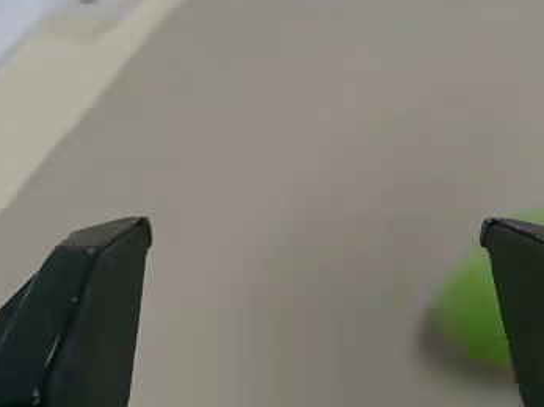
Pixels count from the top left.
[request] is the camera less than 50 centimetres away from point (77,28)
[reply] no
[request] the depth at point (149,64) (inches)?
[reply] approx. 19.4 inches
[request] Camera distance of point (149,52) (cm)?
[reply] approx. 50.6 centimetres
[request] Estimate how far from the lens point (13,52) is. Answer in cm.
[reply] approx. 67.7 centimetres
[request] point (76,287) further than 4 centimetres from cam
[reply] yes
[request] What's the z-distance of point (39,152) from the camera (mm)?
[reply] approx. 494 millimetres
